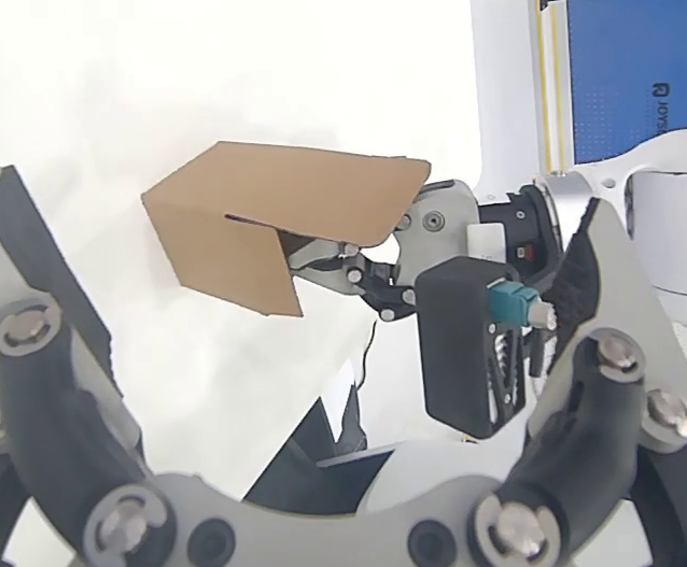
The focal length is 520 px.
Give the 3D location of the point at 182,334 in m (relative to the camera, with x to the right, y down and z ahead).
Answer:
(-0.121, 0.038, 0.398)

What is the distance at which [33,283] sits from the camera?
89 millimetres

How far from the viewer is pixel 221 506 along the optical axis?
0.215 feet

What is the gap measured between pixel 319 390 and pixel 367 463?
13.37 inches

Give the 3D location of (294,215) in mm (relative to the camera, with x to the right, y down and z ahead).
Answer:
(-27, -37, 281)

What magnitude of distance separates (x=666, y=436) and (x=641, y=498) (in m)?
0.012

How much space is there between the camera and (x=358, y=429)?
1.153 meters

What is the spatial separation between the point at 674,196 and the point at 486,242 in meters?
0.099

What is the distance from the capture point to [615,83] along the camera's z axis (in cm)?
286.2

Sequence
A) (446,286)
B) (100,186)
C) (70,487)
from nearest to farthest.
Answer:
(70,487) < (446,286) < (100,186)

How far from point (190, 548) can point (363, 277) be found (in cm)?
25.0

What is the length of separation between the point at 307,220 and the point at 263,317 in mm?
215

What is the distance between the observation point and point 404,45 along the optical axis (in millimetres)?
577

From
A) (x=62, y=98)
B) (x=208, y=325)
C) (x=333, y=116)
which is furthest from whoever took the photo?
(x=333, y=116)

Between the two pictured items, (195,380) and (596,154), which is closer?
(195,380)

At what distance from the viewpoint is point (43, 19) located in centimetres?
25.3

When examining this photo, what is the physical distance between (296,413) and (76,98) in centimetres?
37.7

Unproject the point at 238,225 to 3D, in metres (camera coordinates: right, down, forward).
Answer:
(-0.061, -0.033, 0.297)

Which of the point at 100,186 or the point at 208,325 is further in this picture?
the point at 208,325

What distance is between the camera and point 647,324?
0.099 m

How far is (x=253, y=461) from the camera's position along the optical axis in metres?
0.510

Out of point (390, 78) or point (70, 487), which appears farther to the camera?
point (390, 78)

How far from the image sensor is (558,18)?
2826 millimetres
